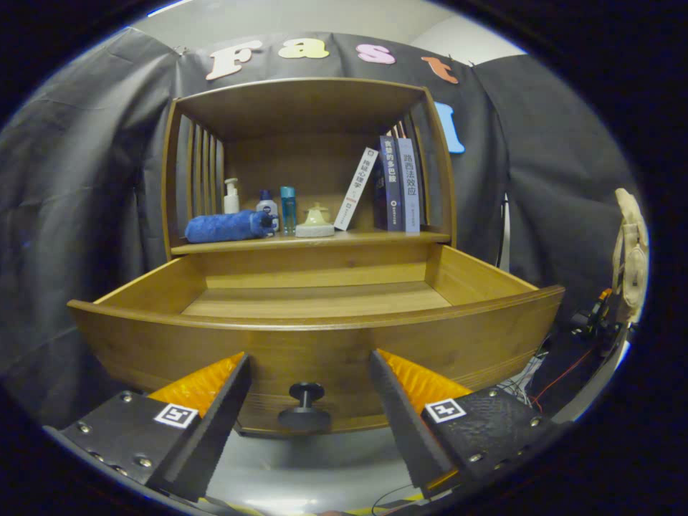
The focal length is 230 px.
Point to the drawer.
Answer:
(312,315)

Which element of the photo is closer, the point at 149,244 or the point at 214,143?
the point at 214,143

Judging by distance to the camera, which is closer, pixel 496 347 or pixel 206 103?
pixel 496 347

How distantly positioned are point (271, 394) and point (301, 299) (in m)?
0.28

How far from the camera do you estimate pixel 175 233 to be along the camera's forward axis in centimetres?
36.5

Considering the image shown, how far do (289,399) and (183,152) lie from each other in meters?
0.83

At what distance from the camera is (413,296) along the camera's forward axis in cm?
43.5

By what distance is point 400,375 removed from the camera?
11.3 cm

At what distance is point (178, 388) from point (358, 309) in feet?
1.07

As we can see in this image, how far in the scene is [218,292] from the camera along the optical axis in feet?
1.43

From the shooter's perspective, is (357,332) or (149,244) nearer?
(357,332)

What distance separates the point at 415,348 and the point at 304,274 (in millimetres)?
355

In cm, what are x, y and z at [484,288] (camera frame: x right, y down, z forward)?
(20.5, 4.7, 29.5)

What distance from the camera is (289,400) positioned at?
0.14 meters

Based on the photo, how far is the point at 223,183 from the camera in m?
0.61

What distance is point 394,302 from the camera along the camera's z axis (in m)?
0.41

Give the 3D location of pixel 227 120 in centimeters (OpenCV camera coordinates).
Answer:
(-28.5, -42.3, 45.8)

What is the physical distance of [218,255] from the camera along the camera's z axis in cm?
43.8
